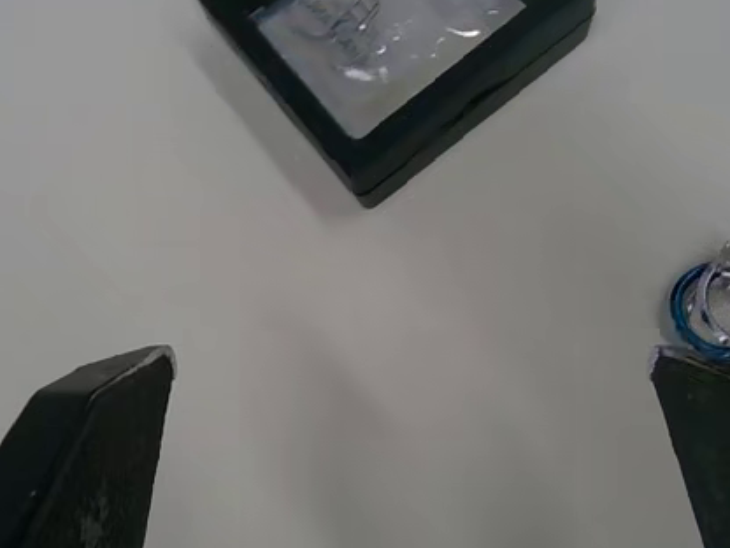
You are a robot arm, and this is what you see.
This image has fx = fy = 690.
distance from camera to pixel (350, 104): 7in.
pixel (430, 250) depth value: 6in.
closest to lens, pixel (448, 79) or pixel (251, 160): Pixel (448, 79).
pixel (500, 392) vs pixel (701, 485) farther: Pixel (500, 392).
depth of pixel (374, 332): 6in.
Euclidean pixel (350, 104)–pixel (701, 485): 5in.
